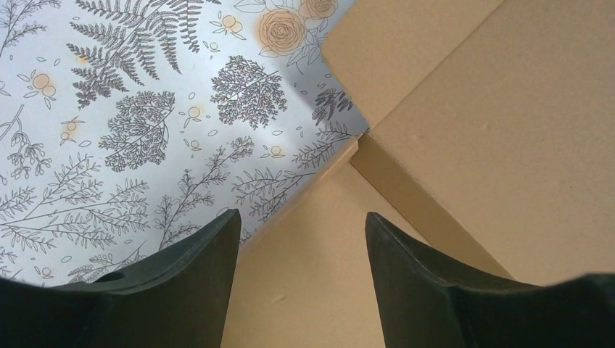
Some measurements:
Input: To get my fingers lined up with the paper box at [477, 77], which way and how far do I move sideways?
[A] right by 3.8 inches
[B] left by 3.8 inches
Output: A
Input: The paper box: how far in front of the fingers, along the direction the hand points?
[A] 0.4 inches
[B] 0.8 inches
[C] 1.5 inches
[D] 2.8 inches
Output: D
